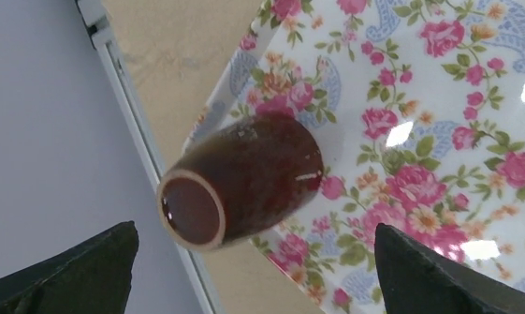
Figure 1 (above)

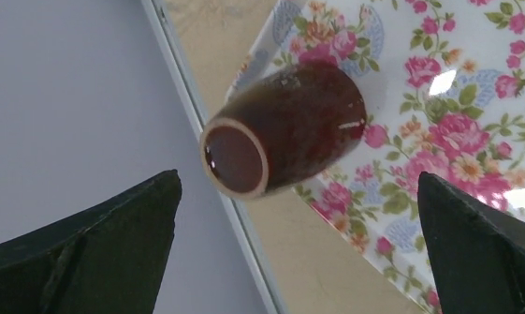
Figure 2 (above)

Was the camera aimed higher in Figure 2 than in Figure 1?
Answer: no
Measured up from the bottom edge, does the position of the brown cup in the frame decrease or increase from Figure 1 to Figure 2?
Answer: increase
